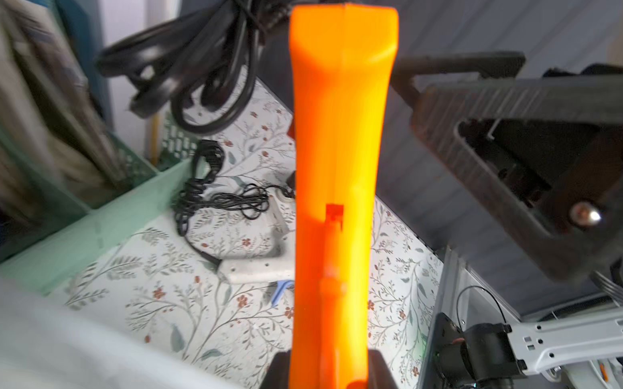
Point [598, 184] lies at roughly 9 centimetres from the camera.
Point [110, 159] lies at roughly 32 centimetres from the camera.
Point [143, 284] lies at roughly 34 centimetres from the camera.
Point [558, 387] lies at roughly 59 centimetres from the camera.
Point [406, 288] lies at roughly 55 centimetres from the camera.
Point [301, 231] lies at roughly 6 centimetres from the camera.
